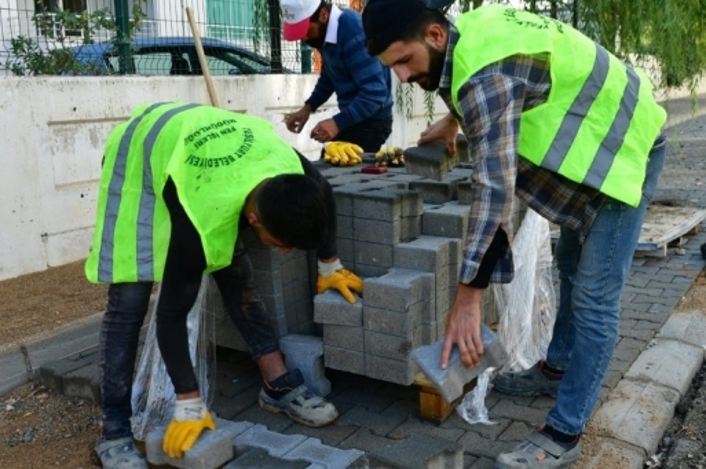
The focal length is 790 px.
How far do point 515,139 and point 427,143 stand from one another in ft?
3.88

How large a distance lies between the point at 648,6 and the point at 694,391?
4.51 metres

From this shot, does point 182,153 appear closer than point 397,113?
Yes

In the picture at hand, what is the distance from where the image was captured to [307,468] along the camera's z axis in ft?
9.53

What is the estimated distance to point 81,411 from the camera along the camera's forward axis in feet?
11.9

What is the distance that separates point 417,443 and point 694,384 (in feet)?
6.60

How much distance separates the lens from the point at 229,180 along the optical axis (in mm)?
2747

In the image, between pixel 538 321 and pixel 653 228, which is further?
pixel 653 228

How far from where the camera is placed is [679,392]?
3765mm

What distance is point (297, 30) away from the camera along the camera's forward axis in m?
4.39

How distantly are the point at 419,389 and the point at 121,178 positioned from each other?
155 centimetres

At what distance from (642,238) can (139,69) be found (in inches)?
163

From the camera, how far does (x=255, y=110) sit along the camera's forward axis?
7.35 meters

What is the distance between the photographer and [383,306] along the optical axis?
10.5ft

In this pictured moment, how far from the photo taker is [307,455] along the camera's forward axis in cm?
301

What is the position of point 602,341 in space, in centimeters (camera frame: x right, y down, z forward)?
(90, 39, 288)

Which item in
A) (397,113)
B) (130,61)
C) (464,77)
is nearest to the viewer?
(464,77)

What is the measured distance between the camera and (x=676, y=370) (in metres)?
3.96

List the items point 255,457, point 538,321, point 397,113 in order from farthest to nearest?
point 397,113, point 538,321, point 255,457

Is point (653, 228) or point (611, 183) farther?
point (653, 228)

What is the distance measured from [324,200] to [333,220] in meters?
0.27

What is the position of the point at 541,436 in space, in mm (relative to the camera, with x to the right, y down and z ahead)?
(707, 760, 2969)

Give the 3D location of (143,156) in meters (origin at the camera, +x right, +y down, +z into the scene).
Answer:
(-0.79, -0.30, 2.98)
